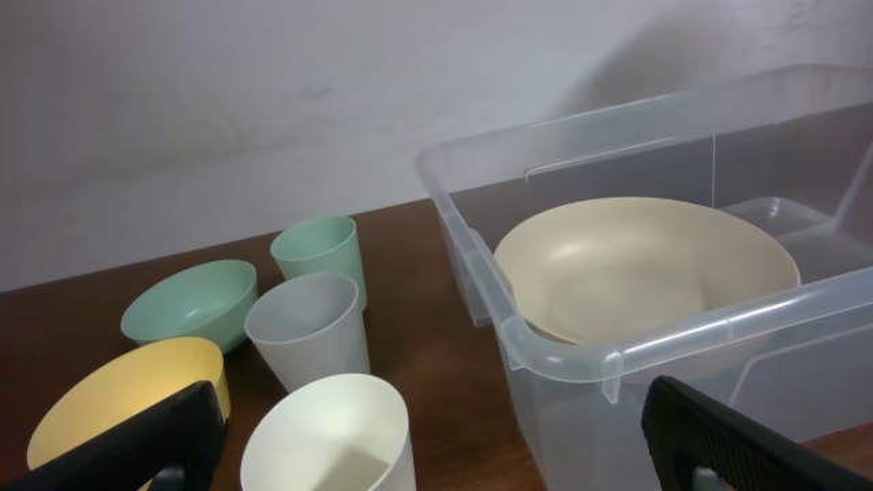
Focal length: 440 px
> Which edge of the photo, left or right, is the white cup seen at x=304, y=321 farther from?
right
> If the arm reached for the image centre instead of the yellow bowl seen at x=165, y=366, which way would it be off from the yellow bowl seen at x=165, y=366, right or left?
right
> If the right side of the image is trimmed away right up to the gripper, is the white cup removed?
no
